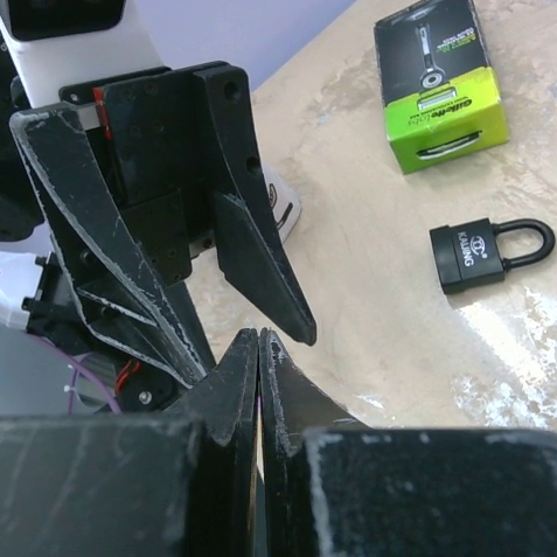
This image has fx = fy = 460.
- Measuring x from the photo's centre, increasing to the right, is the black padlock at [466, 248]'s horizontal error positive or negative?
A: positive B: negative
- A: positive
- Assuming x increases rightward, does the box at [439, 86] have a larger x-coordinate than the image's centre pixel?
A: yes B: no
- A: yes
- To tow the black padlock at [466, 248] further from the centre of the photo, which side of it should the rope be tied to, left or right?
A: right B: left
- A: right
